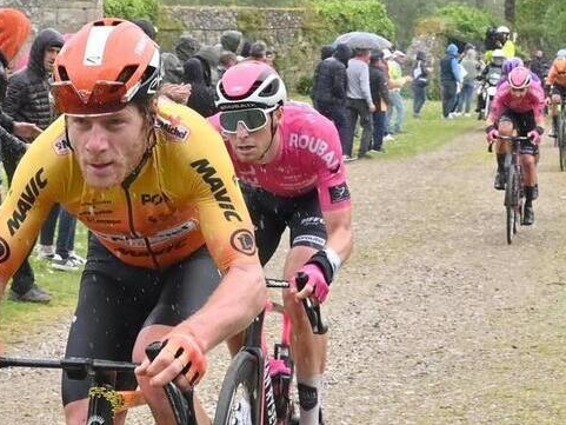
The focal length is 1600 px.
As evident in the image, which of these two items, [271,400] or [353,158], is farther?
[353,158]

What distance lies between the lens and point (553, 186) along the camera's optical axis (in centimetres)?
2349

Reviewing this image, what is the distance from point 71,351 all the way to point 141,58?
3.29 ft

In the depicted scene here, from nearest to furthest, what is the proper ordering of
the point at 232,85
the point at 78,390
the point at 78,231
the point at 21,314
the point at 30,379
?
the point at 78,390
the point at 232,85
the point at 30,379
the point at 21,314
the point at 78,231

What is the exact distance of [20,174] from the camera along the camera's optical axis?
4842mm

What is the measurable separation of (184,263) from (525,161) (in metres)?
12.4

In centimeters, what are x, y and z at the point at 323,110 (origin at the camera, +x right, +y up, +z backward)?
(57, 145, -2283)

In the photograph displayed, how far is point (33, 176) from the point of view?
480 cm

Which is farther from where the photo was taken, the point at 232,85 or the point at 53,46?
the point at 53,46

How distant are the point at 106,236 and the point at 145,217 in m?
0.21

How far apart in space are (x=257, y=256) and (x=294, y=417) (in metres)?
2.22

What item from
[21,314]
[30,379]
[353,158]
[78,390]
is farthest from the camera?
[353,158]

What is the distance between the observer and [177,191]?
194 inches

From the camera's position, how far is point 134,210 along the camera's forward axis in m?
4.97

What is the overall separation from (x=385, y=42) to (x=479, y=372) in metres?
22.4

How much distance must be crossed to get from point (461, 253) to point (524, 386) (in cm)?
639

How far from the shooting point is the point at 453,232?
18206 millimetres

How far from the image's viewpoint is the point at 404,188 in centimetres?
2308

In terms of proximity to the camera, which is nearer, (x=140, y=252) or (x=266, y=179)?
(x=140, y=252)

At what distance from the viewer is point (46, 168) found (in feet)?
15.7

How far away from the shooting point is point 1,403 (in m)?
9.46

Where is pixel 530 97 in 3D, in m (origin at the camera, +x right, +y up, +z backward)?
(2.58, 1.21, -16.98)

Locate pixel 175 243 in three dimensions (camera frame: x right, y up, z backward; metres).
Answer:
(-0.35, -0.10, -5.16)
